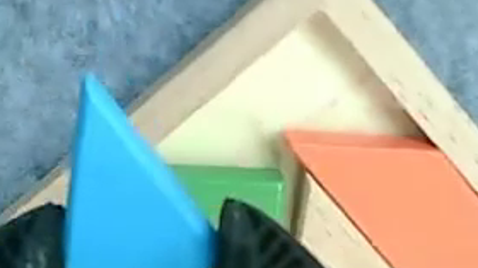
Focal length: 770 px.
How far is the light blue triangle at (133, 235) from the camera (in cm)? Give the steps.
Real size ≈ 2.3 cm
Edges: (65, 227), (214, 245)
Apparent size = √((214 − 65)² + (245 − 227)²) = 150 px
Distance = focal length × real size ÷ apparent size = 770 × 2.3 ÷ 150 = 11.8 cm
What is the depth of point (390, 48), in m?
0.163
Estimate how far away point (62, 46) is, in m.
0.172
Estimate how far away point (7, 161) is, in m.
0.181
